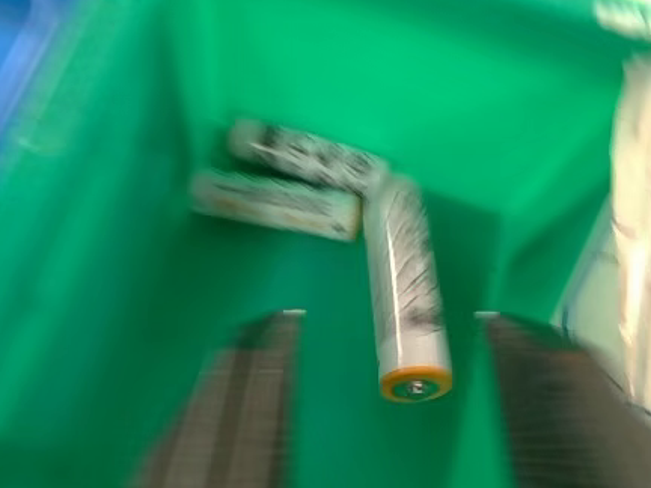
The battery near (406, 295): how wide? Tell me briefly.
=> Something like 19 mm.
